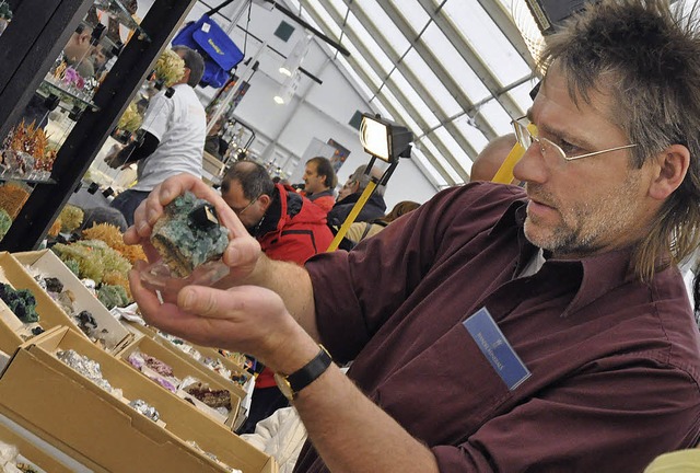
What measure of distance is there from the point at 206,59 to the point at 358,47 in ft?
32.8

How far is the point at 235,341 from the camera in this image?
1.17m

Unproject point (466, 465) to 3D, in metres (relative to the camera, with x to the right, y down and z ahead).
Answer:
(0.20, 0.39, 1.31)

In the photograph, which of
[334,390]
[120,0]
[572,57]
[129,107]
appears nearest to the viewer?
[334,390]

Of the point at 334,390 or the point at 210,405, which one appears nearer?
the point at 334,390

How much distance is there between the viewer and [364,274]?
1.81 meters

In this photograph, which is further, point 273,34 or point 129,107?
point 273,34

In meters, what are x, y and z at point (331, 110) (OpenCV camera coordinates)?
(-0.53, -3.72, 22.53)

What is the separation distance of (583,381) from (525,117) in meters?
0.76

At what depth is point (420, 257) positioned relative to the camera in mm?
1836

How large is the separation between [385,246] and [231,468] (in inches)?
40.5

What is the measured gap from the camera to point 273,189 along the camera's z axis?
4.08 m

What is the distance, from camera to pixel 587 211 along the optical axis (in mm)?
1535

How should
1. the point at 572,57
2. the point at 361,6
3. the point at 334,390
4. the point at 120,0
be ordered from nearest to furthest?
the point at 334,390
the point at 572,57
the point at 120,0
the point at 361,6

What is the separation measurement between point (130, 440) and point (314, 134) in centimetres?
2128

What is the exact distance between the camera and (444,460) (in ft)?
4.30

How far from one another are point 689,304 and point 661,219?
19 cm

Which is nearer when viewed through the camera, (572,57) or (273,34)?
(572,57)

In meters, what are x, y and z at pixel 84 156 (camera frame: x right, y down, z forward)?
(-1.10, -0.33, 3.19)

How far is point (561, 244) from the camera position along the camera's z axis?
1543 mm

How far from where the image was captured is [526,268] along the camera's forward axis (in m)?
1.68

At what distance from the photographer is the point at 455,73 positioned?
11.7 m

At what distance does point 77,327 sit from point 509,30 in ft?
24.5
